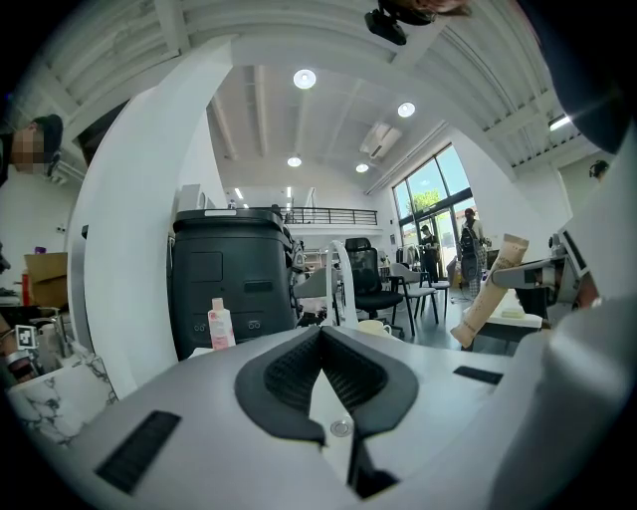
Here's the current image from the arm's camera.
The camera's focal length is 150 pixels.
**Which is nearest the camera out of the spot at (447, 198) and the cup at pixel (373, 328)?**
cup at pixel (373, 328)

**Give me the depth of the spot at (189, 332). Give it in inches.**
18.1

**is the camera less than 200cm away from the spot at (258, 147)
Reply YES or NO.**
NO

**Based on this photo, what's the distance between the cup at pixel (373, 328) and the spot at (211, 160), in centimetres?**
328.3

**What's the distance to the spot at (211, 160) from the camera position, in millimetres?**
2089

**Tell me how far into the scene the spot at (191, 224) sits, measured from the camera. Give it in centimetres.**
50.8

